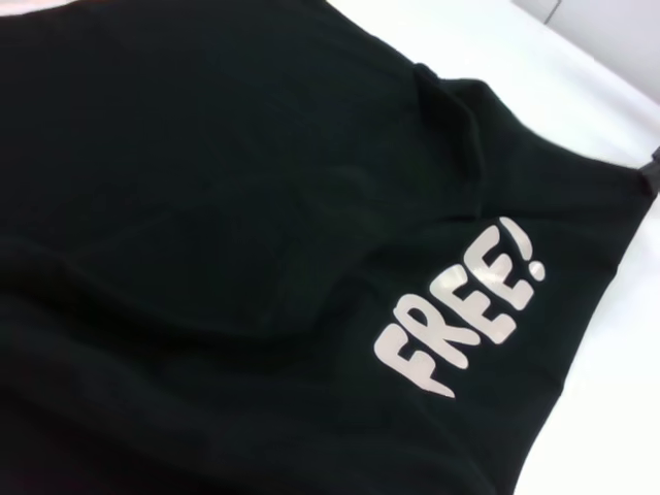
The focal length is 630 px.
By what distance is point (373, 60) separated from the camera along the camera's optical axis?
56.2 centimetres

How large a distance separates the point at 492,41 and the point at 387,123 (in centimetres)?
29.9

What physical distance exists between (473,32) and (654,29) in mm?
254

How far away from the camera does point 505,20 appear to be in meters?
0.803

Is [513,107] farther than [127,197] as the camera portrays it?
Yes

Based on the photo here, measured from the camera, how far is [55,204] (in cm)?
33.7

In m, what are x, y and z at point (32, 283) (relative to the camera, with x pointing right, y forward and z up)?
(-0.138, 0.302, -0.015)

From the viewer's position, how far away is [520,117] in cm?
61.4

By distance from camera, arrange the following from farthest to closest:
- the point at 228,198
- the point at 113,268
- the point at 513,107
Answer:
the point at 513,107 → the point at 228,198 → the point at 113,268

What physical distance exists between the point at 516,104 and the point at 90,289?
0.475m

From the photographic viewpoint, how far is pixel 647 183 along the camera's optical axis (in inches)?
23.34

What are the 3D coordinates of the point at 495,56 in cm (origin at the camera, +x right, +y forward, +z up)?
(19.2, 70.4, 21.7)

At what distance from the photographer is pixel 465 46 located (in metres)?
0.688

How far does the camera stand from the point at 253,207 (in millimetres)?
381

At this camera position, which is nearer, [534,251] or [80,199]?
[80,199]

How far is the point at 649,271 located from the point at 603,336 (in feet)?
0.368

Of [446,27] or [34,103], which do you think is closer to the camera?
[34,103]

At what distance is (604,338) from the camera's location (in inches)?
17.46

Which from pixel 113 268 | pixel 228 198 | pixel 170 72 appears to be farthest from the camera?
pixel 170 72

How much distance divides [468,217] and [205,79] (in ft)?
0.710

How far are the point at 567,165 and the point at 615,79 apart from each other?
323mm

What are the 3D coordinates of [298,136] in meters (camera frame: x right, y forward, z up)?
(-0.018, 0.453, 0.083)

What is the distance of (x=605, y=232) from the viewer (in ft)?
1.692
